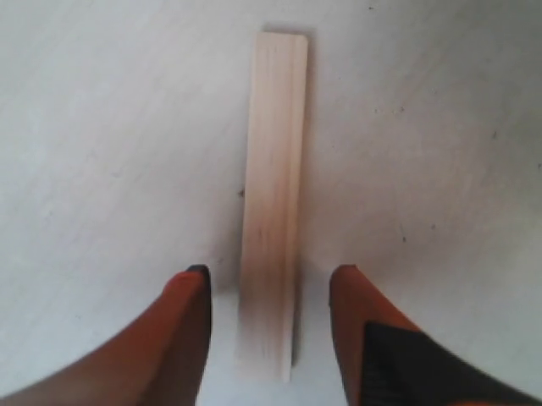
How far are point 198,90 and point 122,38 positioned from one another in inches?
1.16

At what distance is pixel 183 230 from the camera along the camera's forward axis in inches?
5.28

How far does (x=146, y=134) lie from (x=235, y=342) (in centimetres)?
7.3

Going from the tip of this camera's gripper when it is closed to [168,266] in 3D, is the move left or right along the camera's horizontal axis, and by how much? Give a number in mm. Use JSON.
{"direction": "left", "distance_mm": 34}

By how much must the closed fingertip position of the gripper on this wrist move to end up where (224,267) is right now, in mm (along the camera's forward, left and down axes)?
(14, 16, -5)

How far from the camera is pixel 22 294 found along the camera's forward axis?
131 mm

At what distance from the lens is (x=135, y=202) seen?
0.438 ft

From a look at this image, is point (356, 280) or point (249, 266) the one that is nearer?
point (356, 280)

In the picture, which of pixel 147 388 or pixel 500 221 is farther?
pixel 500 221

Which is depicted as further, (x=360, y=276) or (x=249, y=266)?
(x=249, y=266)

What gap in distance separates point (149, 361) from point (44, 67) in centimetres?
10.6

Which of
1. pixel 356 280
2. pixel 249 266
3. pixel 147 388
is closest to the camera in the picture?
pixel 147 388

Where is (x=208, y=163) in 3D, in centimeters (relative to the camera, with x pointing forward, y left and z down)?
(13.5, 2.0, -0.7)

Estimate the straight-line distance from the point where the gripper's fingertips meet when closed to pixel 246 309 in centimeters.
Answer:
1.5

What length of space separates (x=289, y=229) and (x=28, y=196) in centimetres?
8.3

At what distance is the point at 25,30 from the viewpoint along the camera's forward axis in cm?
13.4

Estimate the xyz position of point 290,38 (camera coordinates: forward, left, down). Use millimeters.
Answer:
(134, -7, -47)

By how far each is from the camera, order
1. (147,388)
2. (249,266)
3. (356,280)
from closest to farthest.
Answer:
(147,388), (356,280), (249,266)

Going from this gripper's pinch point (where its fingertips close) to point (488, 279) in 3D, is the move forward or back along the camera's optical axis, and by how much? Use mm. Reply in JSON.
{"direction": "forward", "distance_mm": 19}

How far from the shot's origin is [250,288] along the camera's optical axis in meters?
0.130

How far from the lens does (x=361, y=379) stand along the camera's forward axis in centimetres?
9.0

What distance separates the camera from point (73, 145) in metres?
0.133

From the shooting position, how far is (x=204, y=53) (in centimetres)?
13.7

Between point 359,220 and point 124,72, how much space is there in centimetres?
9.0

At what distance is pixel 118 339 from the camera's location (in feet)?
0.255

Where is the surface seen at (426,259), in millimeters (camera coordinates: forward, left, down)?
(137, -51, 25)

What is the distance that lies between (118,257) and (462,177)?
4.51 inches
